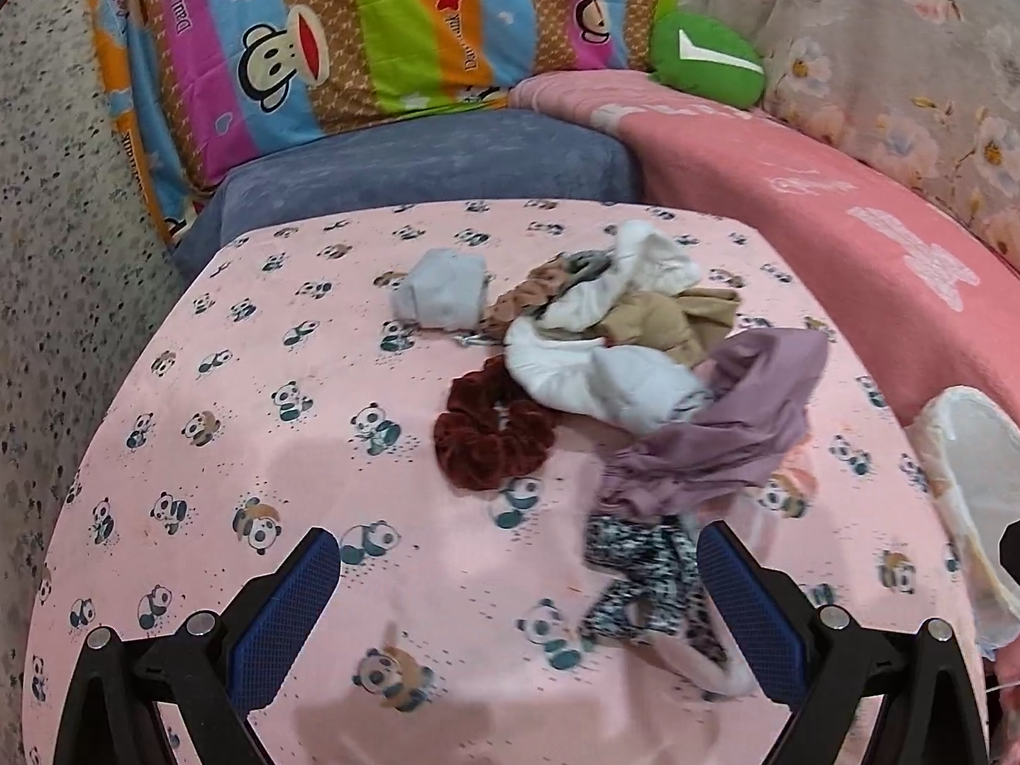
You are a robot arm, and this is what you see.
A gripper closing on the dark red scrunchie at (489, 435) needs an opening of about 6 cm.
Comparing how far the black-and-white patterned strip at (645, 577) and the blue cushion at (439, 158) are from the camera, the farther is the blue cushion.
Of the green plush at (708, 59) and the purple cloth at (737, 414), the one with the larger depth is the green plush.
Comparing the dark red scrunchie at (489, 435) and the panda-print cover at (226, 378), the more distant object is the panda-print cover.
